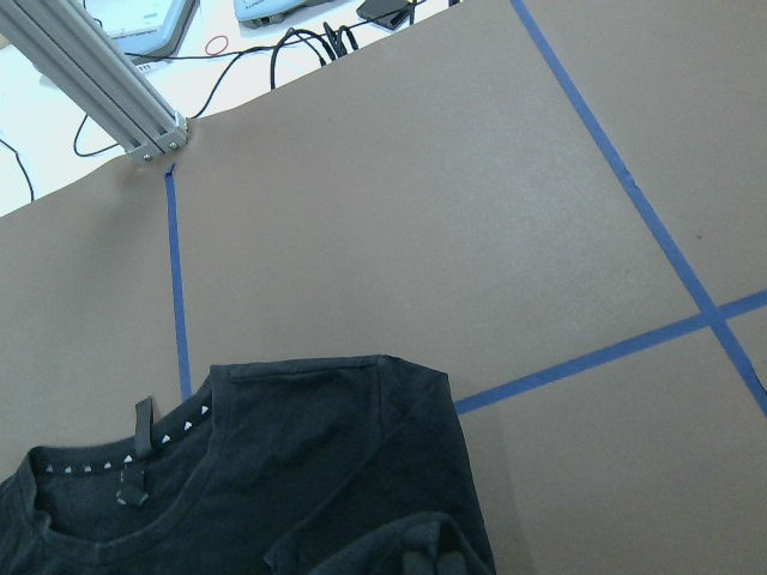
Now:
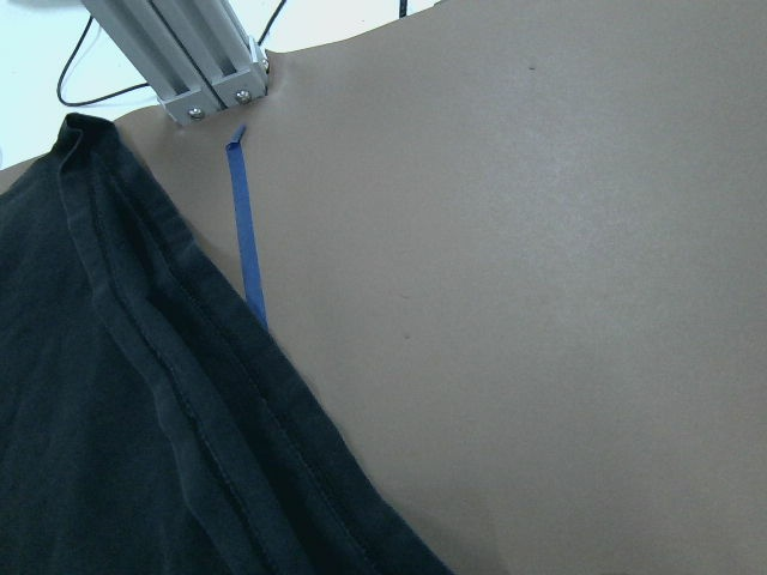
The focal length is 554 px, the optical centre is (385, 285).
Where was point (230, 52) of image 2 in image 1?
[160, 121]
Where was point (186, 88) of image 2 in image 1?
[139, 143]
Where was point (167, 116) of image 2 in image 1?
[131, 160]
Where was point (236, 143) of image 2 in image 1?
[169, 173]
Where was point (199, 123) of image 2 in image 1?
[150, 163]
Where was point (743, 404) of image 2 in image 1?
[397, 283]
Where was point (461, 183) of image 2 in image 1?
[286, 186]
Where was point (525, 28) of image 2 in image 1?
[331, 94]
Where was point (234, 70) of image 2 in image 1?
[165, 131]
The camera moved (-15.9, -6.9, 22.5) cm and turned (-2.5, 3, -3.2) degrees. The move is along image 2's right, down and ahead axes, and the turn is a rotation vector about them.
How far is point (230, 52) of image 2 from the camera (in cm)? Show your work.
In image 1: (160, 121)
Lens distortion: small
Corrected for the turn = (160, 121) rotated by (2.5, -3, 3.2) degrees = (132, 77)
Shift in x = 132 - 230 = -98 px
Pixels from centre = 132 - 385 = -253 px
Depth = (focal length * move right - pixels from centre * move ahead) / shift = (554 * (-15.9) - (-253) * 22.5) / (-98) = (-8808.6 - (-5692.5)) / (-98) = -3116.1 / (-98) = 31.8 cm
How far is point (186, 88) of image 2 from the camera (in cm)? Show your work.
In image 1: (139, 143)
Lens distortion: small
Corrected for the turn = (139, 143) rotated by (2.5, -3, 3.2) degrees = (109, 98)
Shift in x = 109 - 186 = -77 px
Pixels from centre = 109 - 385 = -276 px
Depth = (focal length * move right - pixels from centre * move ahead) / shift = (554 * (-15.9) - (-276) * 22.5) / (-77) = (-8808.6 - (-6210)) / (-77) = -2598.6 / (-77) = 33.7 cm
